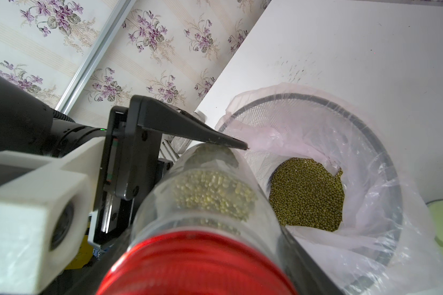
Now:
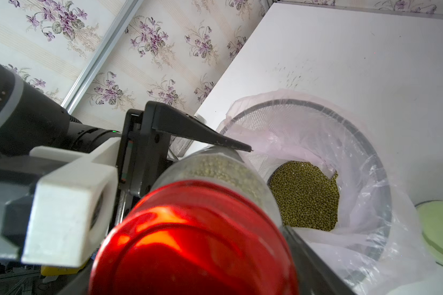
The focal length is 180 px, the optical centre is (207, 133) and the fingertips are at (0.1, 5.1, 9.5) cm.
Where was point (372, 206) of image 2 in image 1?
[381, 207]
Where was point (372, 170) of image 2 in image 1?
[381, 168]
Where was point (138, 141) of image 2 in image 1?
[123, 139]
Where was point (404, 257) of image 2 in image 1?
[416, 262]
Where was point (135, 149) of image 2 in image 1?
[120, 149]
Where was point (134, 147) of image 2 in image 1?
[119, 146]
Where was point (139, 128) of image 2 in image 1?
[124, 126]
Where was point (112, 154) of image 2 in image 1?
[95, 154]
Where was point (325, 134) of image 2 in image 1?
[330, 130]
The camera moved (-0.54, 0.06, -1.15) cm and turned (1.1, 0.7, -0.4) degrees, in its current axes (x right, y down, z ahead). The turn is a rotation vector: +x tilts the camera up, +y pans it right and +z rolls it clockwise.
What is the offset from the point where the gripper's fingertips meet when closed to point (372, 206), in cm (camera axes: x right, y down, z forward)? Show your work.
Match in image 1: (381, 207)
Lens distortion: small
Corrected for the turn = (381, 207) rotated by (-1.1, -0.7, 0.4) degrees = (378, 211)
Shift in x = 378 - 372 = 6 px, too small to triangulate
Depth ≈ 18.1 cm
Right of the camera ≈ 16.6 cm
Down from the camera ≈ 6.8 cm
From the fingertips = (right, down, depth) - fingertips = (16.6, 6.8, 18.1) - (0.1, 5.1, 9.5) = (16.5, 1.7, 8.6) cm
Between the fingers? no
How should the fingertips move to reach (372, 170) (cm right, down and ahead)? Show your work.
Match in image 1: (381, 168)
Lens distortion: small
Corrected for the turn = (381, 168) rotated by (-1.1, -0.7, 0.4) degrees = (377, 172)
Shift in x = 377 - 372 = 5 px, too small to triangulate
Depth ≈ 18.3 cm
Right of the camera ≈ 16.9 cm
Down from the camera ≈ 3.5 cm
From the fingertips = (right, down, depth) - fingertips = (16.9, 3.5, 18.3) - (0.1, 5.1, 9.5) = (16.8, -1.6, 8.8) cm
Between the fingers? no
